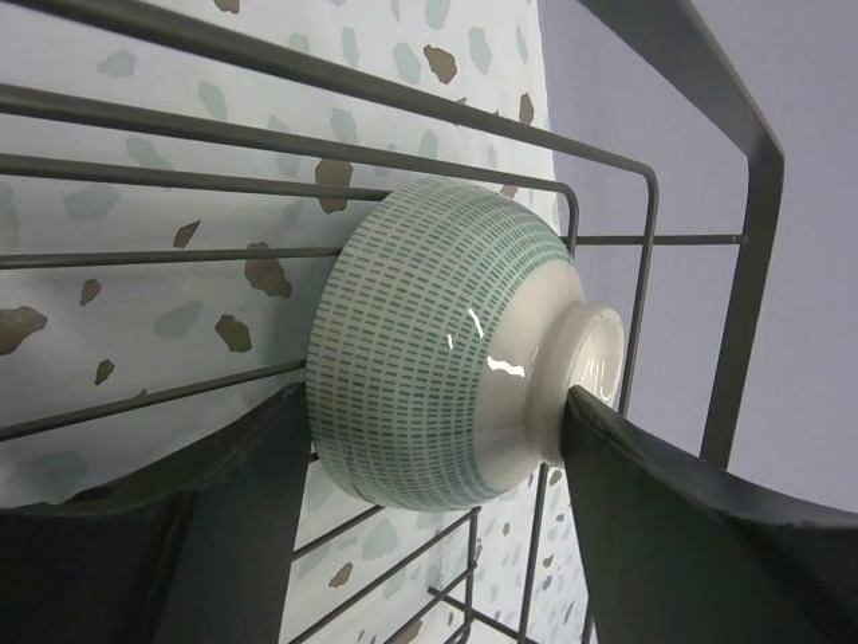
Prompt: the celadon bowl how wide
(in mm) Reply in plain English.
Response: Close to 73 mm.

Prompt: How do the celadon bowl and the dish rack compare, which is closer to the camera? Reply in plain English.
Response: I'd say the dish rack.

